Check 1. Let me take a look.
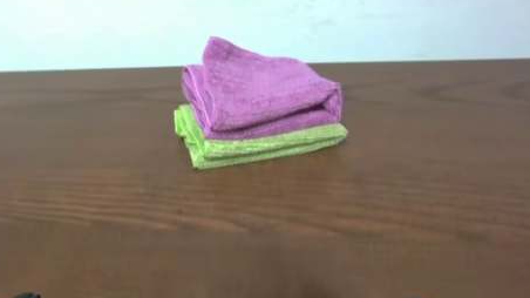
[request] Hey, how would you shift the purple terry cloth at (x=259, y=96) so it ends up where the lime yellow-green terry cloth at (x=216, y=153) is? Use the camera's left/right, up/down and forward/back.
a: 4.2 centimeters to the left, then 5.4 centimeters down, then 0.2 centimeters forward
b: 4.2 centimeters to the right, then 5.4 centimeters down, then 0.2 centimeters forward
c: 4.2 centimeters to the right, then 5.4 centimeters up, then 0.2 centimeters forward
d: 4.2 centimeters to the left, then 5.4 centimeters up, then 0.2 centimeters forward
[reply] a: 4.2 centimeters to the left, then 5.4 centimeters down, then 0.2 centimeters forward
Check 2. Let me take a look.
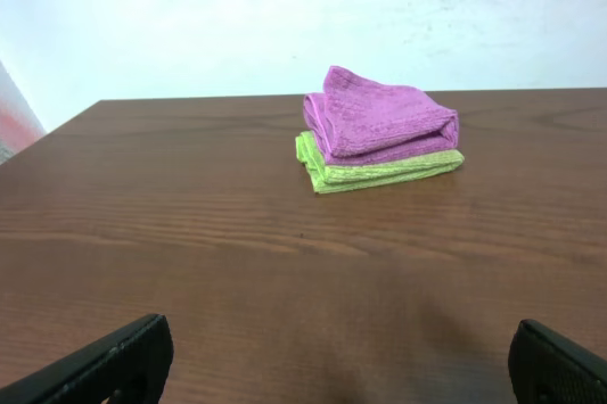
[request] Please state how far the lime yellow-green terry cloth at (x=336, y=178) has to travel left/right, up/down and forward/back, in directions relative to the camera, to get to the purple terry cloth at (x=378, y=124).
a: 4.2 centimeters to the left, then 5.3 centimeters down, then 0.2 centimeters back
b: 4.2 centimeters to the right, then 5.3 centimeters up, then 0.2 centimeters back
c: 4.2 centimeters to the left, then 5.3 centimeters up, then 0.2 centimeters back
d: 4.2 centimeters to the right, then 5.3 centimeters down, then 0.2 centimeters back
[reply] b: 4.2 centimeters to the right, then 5.3 centimeters up, then 0.2 centimeters back
